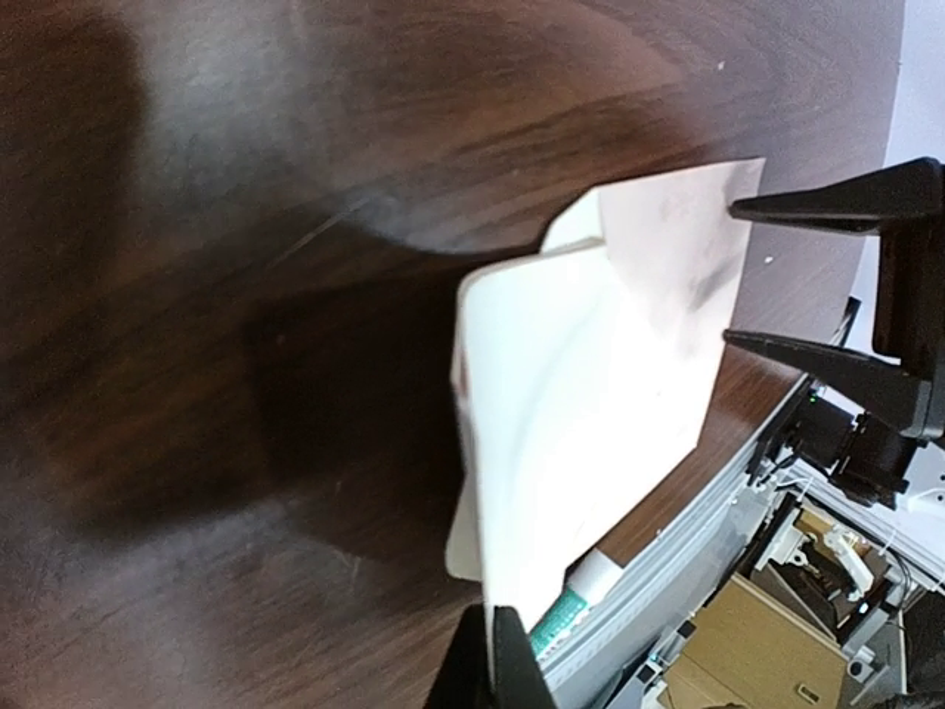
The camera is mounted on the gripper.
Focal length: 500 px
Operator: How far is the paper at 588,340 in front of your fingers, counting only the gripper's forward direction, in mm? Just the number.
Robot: 68
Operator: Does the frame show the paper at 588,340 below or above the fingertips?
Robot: Above
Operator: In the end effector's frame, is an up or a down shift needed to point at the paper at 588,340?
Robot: up
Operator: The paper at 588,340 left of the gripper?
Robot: Nope
